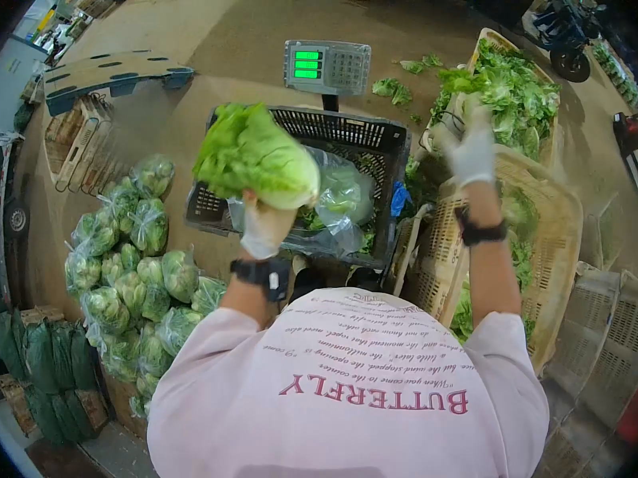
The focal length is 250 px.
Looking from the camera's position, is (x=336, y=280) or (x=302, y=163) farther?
(x=336, y=280)

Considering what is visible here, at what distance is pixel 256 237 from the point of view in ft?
1.19

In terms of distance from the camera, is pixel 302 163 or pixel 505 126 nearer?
pixel 302 163

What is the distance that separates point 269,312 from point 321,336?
0.15m

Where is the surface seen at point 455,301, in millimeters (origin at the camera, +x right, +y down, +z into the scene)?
(298, 134, 461)

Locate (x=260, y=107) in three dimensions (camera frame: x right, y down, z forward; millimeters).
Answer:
(-80, -181, 294)

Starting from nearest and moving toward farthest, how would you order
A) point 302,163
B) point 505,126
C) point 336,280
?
point 302,163 < point 505,126 < point 336,280

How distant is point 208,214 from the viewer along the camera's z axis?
75.6cm

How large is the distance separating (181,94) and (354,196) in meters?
1.73

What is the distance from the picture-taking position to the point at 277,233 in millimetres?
384

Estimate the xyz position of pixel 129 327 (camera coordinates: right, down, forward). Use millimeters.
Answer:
(-1157, 533, 1080)

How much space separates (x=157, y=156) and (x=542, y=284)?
7.015 feet

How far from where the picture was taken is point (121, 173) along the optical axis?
4.025 ft

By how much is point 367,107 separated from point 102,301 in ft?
6.33

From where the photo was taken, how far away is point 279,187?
12.29 inches

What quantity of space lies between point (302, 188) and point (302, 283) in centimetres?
98.0

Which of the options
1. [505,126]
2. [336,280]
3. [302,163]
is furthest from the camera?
[336,280]

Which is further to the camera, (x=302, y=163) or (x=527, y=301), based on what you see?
(x=527, y=301)

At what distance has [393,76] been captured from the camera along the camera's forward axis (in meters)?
1.29

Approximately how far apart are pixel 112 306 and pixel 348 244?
132.6 centimetres

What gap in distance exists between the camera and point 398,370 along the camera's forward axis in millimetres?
214

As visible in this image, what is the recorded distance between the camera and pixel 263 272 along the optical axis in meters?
0.38

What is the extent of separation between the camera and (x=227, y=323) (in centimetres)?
34.2
